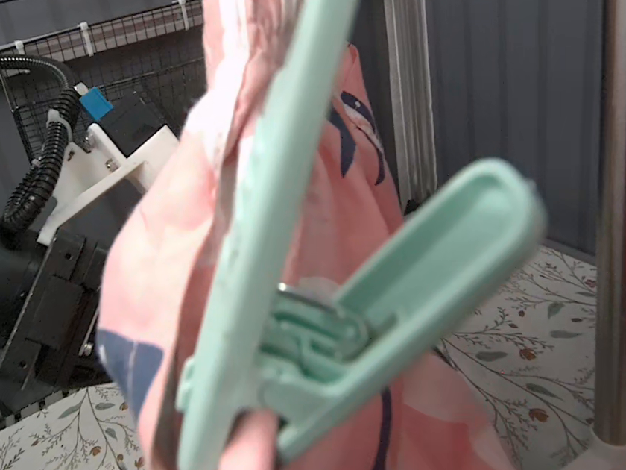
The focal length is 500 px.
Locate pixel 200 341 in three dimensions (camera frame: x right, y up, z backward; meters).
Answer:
(-0.016, -0.013, -0.068)

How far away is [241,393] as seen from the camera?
0.069 m

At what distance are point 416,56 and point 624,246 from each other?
0.548 metres

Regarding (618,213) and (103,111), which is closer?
(103,111)

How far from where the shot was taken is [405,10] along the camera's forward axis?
77.8 centimetres

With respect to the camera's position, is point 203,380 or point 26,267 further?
point 26,267

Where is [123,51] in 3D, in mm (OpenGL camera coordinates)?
(-235, 210, -569)

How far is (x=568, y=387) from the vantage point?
21.16 inches

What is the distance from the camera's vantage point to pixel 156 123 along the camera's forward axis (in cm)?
24.6

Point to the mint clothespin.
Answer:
(273, 170)

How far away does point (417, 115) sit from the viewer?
0.856 meters

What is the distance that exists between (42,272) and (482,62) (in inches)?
27.21

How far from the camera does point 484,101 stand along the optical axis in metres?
0.761

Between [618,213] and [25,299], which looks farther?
[618,213]

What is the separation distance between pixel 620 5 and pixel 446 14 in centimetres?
51.4

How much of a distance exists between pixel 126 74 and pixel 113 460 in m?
0.406

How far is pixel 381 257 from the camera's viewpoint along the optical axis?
2.92 inches

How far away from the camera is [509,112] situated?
734 millimetres
